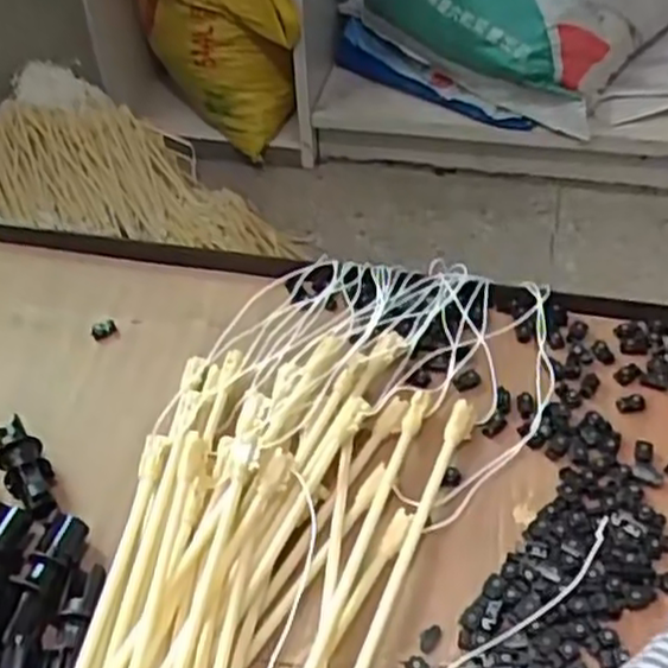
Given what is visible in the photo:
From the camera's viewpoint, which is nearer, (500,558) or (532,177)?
(500,558)

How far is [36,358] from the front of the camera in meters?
0.525

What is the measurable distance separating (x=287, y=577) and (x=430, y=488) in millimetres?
84

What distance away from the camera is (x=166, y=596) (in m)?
0.393

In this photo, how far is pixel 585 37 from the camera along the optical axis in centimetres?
145.7

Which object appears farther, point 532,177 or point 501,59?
point 532,177

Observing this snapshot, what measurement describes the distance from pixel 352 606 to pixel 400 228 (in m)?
1.183

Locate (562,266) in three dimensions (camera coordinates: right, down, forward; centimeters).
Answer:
(41.4, -12.3, 153.2)

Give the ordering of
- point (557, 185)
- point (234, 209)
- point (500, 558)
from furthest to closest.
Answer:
point (557, 185), point (234, 209), point (500, 558)

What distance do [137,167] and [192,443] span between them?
92.2 centimetres

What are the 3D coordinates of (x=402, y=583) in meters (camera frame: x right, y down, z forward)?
(0.033, 0.118, 0.412)

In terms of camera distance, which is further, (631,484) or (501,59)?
(501,59)

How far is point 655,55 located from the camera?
5.100 ft

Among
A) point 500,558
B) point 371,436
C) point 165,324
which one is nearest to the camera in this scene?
point 500,558

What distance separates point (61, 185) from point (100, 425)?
76.4 centimetres

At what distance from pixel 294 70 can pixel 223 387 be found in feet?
4.211

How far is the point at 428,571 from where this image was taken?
1.364ft

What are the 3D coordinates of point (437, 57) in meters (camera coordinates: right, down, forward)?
(0.193, -0.516, 1.557)

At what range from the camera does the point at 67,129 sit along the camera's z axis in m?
1.242

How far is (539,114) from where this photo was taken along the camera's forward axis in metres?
1.510

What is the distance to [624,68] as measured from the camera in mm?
1557

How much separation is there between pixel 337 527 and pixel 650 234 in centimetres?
125.4

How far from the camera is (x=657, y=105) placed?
4.988 feet
